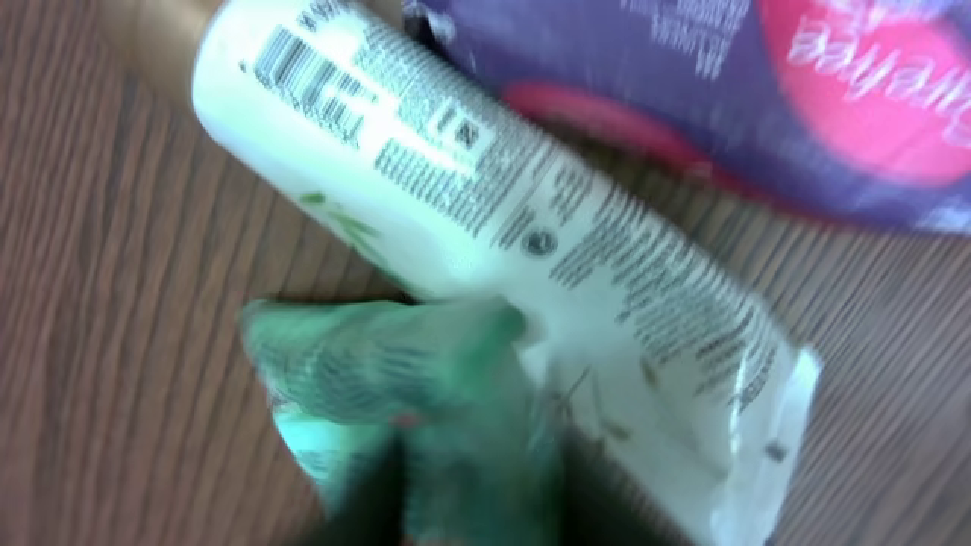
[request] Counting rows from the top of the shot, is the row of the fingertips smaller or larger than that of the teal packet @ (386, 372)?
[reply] Larger
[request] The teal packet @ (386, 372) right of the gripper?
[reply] No
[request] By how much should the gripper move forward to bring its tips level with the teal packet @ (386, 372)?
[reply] Approximately 1.2 cm
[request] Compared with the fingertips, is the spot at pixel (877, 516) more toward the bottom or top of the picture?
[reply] Bottom
